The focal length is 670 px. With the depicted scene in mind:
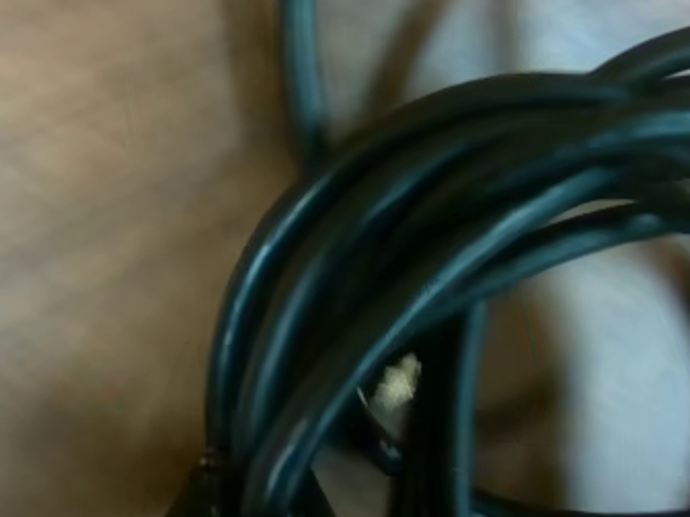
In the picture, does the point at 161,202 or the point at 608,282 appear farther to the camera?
the point at 608,282

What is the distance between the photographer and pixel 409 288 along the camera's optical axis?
0.292ft

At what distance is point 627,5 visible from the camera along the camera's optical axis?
12.9 centimetres

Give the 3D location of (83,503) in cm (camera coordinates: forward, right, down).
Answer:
(9.4, -3.9, 3.6)

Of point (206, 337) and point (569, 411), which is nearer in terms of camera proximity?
point (206, 337)

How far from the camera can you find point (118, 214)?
0.305ft

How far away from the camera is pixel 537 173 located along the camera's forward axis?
0.094 m

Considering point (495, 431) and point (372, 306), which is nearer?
point (372, 306)

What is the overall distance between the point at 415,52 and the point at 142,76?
0.148 ft

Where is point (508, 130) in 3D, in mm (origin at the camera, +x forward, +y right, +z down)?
(96, 22, -18)

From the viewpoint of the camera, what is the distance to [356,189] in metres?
0.092

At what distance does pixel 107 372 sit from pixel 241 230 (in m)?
0.029

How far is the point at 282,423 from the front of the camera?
8.3 centimetres

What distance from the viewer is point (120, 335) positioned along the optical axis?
94 mm

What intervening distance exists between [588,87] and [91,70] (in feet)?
0.232

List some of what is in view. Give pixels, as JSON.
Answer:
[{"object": "cables", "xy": [563, 275]}]

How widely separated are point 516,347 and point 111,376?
70mm

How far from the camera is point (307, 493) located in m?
0.081
